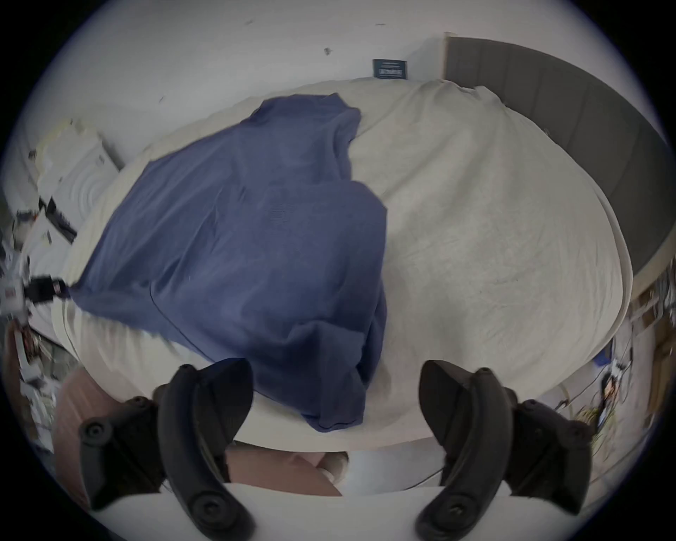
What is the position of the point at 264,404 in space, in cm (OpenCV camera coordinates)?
(-5.0, 9.0, 10.9)

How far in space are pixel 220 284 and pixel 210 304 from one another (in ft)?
0.08

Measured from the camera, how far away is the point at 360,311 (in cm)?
15.8

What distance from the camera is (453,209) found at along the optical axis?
0.536 ft

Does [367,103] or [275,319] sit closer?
[275,319]

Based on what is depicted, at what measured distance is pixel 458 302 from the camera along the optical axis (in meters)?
0.13

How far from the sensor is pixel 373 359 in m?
0.12

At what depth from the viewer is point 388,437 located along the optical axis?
3.79 inches

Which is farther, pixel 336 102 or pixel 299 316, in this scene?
pixel 336 102

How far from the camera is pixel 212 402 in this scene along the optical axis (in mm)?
78

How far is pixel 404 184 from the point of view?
18.5 cm

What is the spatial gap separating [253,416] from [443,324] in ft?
0.48

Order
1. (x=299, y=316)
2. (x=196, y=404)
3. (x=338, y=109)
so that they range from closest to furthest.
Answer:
(x=196, y=404), (x=299, y=316), (x=338, y=109)

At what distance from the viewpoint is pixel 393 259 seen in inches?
5.83

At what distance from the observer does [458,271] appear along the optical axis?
137 mm

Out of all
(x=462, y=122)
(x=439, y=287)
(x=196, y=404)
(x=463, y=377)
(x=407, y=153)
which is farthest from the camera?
(x=462, y=122)

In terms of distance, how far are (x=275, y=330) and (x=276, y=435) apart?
0.284 ft

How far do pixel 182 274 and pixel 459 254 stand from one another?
305 mm

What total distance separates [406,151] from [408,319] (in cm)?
20.8

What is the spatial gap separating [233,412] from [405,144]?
33.1 centimetres

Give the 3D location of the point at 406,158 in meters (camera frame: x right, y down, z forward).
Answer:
(0.083, -0.136, 0.209)

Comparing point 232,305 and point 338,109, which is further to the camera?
point 338,109

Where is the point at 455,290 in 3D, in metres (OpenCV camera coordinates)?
(0.087, 0.015, 0.131)
